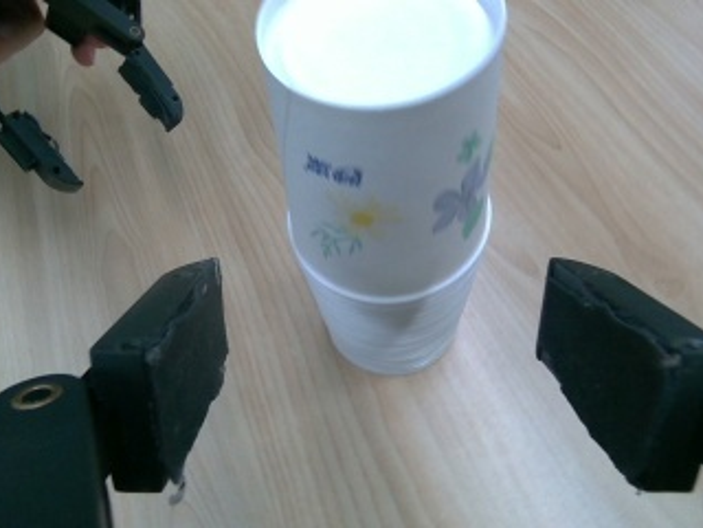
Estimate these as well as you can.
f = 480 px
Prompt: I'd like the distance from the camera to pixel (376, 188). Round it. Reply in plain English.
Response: The camera sees pixel (376, 188) at a depth of 5 inches.

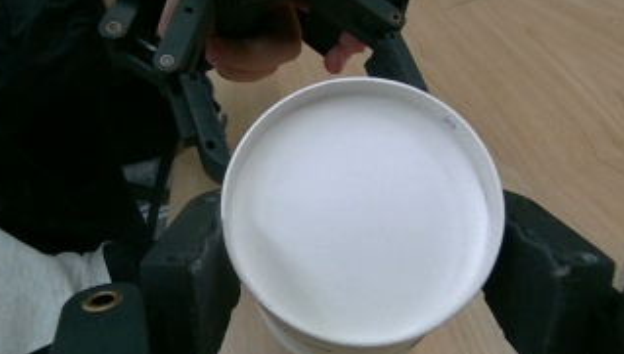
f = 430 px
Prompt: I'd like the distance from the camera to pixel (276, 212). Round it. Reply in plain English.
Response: The camera sees pixel (276, 212) at a depth of 3 inches.

